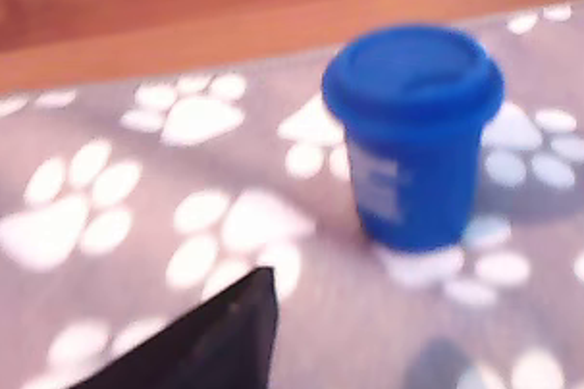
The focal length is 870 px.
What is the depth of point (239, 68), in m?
0.241
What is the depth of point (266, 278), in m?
0.128
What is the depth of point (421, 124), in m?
0.156
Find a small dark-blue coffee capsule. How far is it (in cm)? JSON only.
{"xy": [411, 131], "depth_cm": 15.6}
